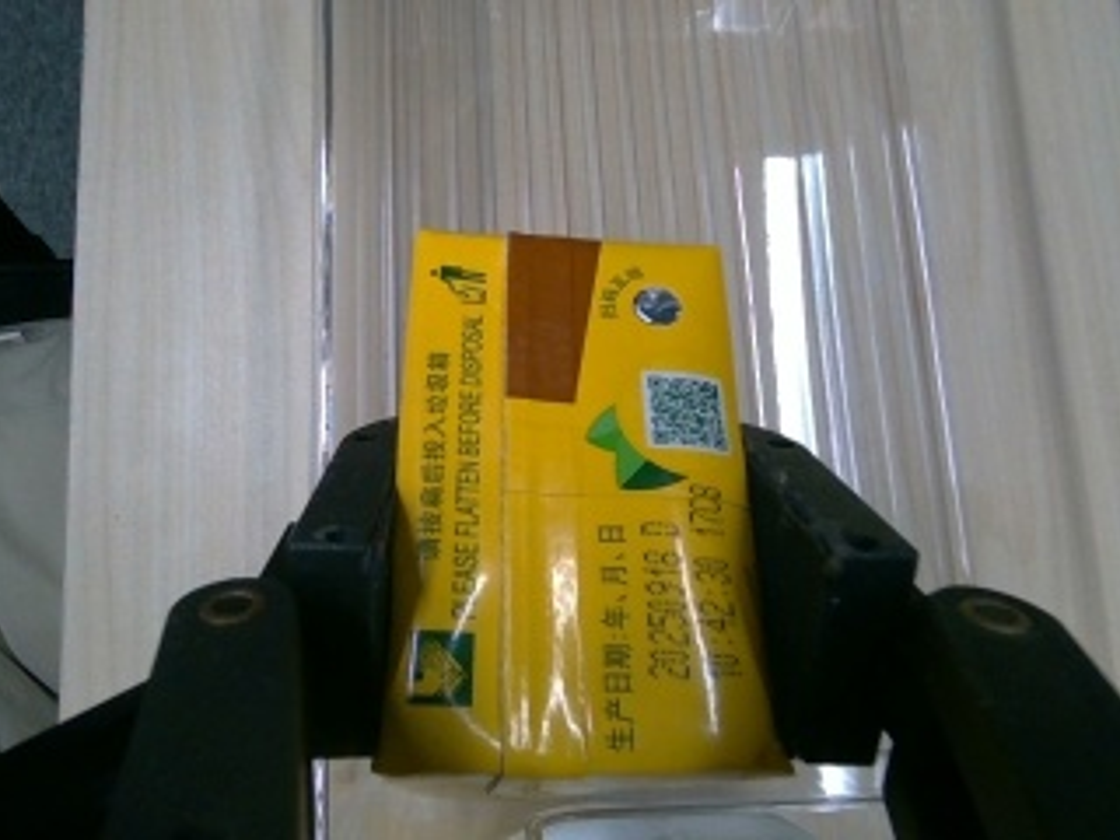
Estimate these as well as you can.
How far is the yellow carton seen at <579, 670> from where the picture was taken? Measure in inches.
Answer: 2.6
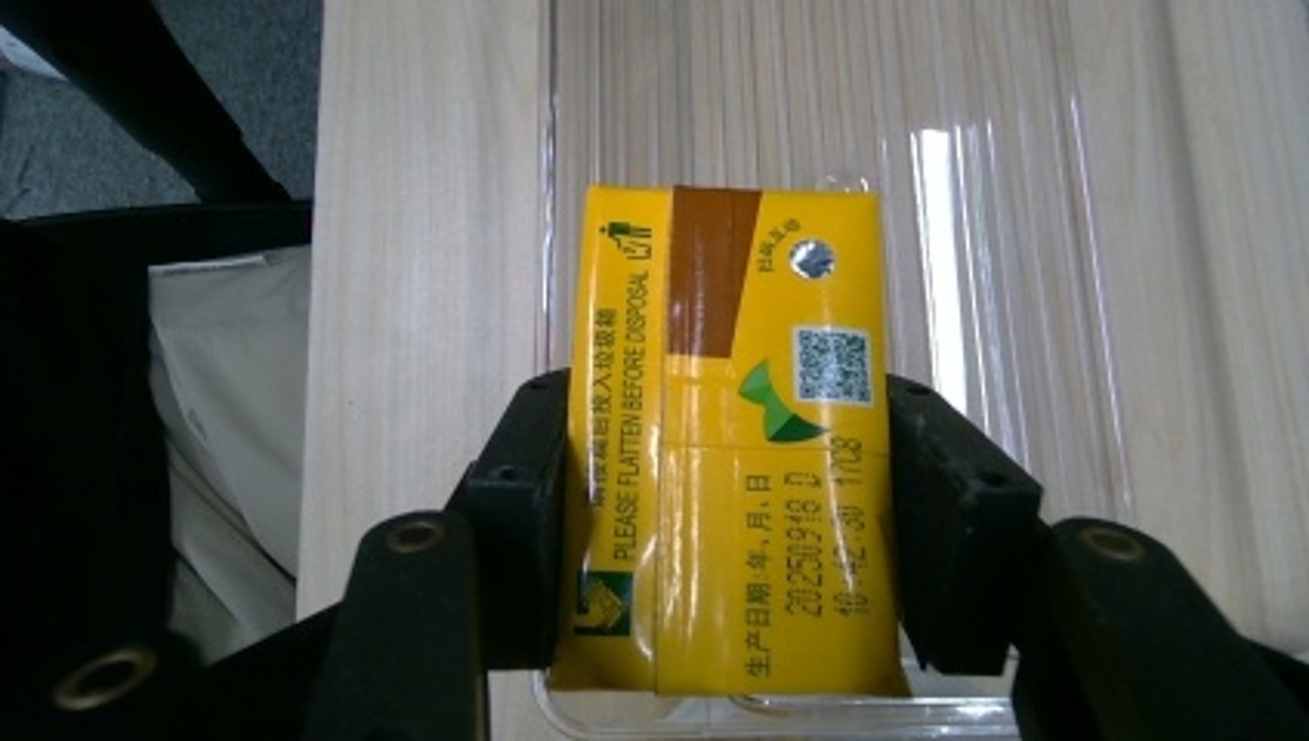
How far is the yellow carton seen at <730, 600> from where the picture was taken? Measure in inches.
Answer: 2.7
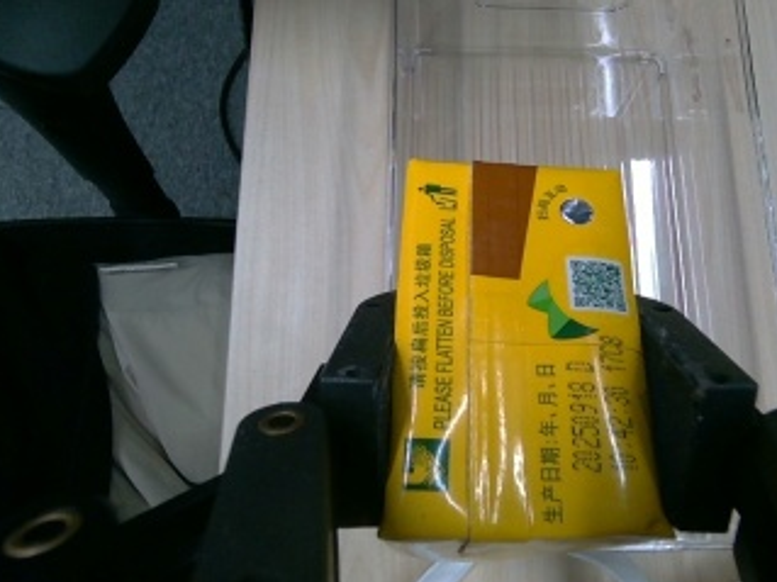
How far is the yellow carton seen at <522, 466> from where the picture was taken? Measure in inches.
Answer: 2.6
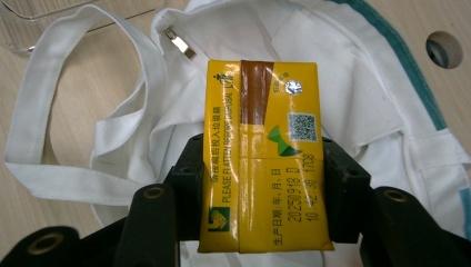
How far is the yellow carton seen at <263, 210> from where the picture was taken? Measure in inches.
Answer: 2.9
